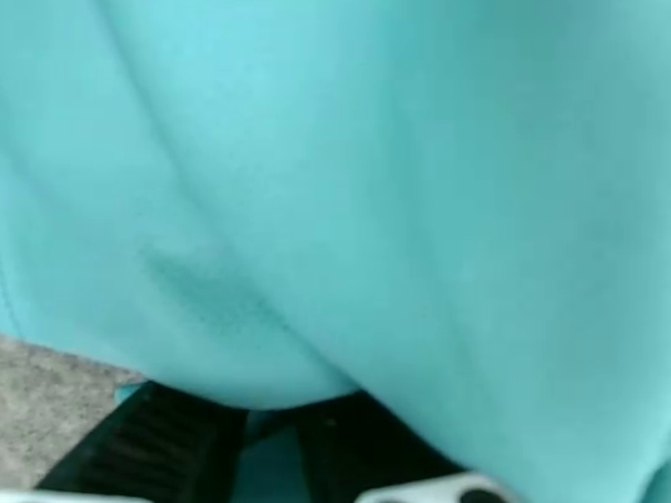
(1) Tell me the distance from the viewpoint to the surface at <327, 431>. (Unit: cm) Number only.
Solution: 9.0
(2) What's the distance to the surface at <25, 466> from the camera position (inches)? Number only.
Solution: 5.1
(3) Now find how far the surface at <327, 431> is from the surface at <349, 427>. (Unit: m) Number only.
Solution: 0.004
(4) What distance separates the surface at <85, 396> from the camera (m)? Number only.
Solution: 0.124
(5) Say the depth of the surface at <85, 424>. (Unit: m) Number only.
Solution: 0.127
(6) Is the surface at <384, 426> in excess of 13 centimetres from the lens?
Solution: no
